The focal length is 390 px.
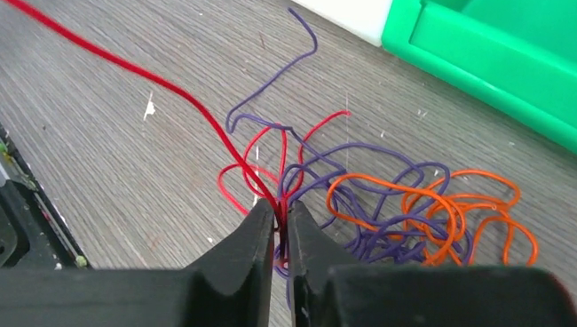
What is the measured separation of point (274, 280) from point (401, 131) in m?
0.103

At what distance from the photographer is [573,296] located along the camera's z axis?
0.154 m

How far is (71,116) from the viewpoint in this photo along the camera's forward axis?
0.305 metres

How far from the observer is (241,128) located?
241 mm

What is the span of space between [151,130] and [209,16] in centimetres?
9.7

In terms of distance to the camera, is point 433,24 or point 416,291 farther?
point 433,24

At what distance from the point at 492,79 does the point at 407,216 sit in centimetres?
6.9

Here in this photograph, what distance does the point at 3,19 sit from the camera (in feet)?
1.311

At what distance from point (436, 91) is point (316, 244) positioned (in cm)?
14.3

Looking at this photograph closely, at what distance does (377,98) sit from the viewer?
215 millimetres

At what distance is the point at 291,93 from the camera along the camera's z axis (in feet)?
0.777

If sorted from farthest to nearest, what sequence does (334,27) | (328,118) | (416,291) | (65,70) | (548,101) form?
(65,70) → (334,27) → (328,118) → (548,101) → (416,291)

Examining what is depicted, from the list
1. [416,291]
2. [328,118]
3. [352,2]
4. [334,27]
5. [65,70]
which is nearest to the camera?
[416,291]

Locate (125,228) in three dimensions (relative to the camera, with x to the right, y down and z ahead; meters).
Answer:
(-0.105, 0.042, 0.246)

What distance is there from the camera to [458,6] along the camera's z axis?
204 millimetres

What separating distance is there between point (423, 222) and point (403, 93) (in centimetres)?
7.5

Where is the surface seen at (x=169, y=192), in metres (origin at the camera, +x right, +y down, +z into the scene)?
(-0.075, 0.018, 0.244)

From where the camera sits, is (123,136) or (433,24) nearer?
(433,24)

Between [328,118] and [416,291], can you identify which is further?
[328,118]

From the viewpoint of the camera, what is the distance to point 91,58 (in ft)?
1.055

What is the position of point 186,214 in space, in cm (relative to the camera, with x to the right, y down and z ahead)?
(-6.2, 3.1, 23.3)

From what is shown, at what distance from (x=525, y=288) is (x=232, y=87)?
0.780 feet

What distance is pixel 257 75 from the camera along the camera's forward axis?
0.823 feet
